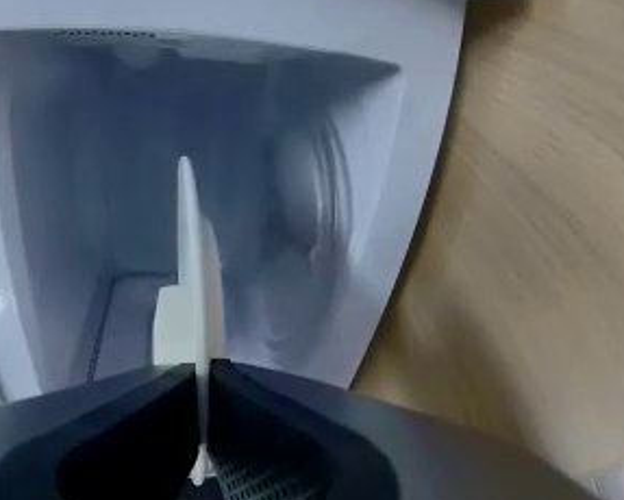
**Question:** how far away is point <464, 255> from the camera in this shot
[meters] Roughly is fine.
**Answer:** 0.18 m.

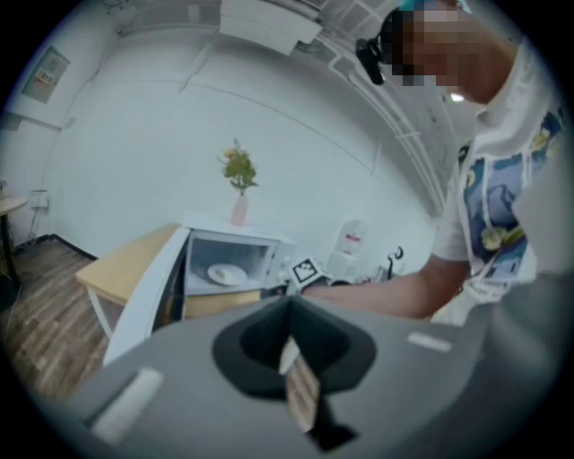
**Question:** how far away is point <316, 123> from the camera in this shot
[meters] Roughly is fine.
**Answer:** 1.31 m.

